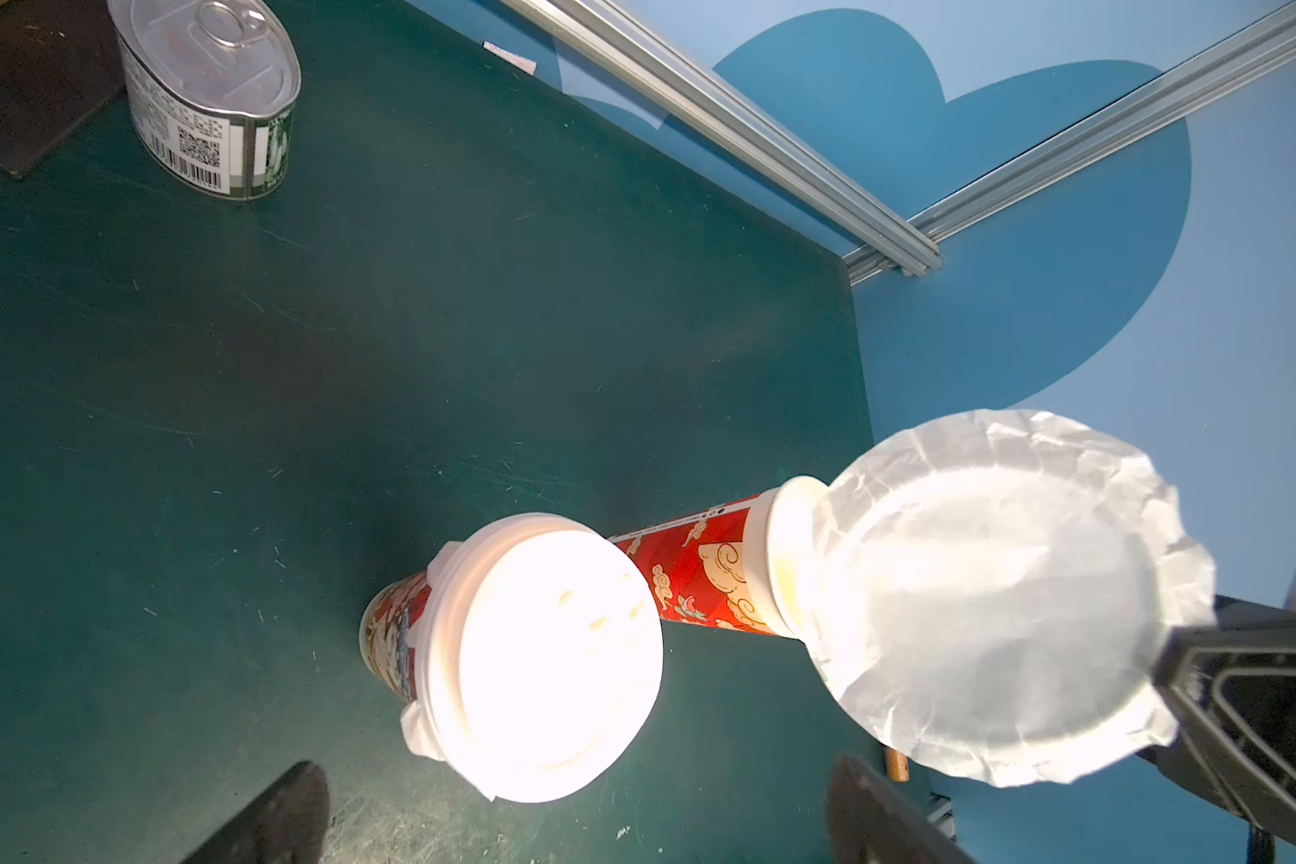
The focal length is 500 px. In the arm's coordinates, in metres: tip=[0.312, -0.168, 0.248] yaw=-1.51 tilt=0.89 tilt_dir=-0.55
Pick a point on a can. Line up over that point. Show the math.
Can: at (211, 108)
Where the gripper would land: (449, 708)
Error right in the image ≈ -0.088 m
Error up in the image ≈ 0.238 m
Image right, in the arm's axes = (cos(yaw), sin(yaw)) = (cos(-1.51), sin(-1.51)) = (0.061, -0.998)
Image up, in the arm's axes = (-sin(yaw), cos(yaw)) = (0.998, 0.061)
Move = error right × image right + error up × image up = -0.088 × (0.061, -0.998) + 0.238 × (0.998, 0.061) = (0.232, 0.102) m
Goal = tip + move = (0.312, -0.168) + (0.232, 0.102) = (0.544, -0.066) m
Distance to move = √(0.232² + 0.102²) = 0.253 m
Lined up to begin with (within 0.02 m)? 0.253 ≥ 0.02, so no
